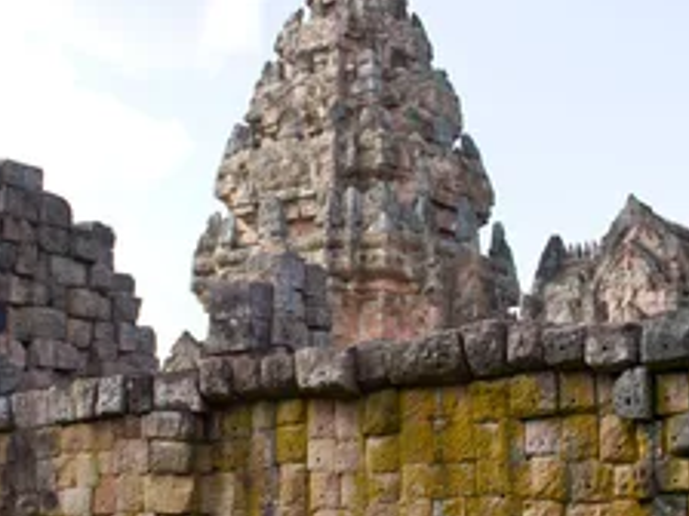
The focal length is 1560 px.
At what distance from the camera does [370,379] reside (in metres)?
10.7

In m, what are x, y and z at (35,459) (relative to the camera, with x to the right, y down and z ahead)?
(-2.62, 1.71, 13.18)

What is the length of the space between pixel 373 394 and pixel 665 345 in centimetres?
222

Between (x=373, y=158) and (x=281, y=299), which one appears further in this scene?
(x=373, y=158)

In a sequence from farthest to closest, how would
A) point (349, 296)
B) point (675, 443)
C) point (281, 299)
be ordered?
point (349, 296)
point (281, 299)
point (675, 443)

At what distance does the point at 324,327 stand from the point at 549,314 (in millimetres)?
25926

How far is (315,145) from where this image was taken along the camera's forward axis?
3152 cm

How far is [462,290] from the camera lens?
2960 centimetres

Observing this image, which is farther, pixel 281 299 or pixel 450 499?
pixel 281 299

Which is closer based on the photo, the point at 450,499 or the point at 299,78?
the point at 450,499

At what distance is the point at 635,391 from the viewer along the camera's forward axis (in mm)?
9657

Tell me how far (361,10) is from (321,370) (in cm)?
2239

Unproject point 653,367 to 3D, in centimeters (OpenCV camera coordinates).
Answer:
(190, 67, 964)

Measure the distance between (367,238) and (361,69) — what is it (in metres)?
4.16

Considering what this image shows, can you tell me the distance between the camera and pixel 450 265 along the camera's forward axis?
99.1 feet

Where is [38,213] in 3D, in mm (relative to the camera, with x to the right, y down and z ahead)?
(-3164, -461, 16034)

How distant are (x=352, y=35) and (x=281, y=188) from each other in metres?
3.60

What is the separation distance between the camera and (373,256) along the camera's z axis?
2976 cm

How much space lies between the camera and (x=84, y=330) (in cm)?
1643

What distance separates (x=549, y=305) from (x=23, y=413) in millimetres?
29909

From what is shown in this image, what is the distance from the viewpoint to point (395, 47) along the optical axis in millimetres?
32391

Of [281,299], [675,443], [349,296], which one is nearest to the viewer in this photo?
[675,443]

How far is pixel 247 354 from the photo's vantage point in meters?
12.4
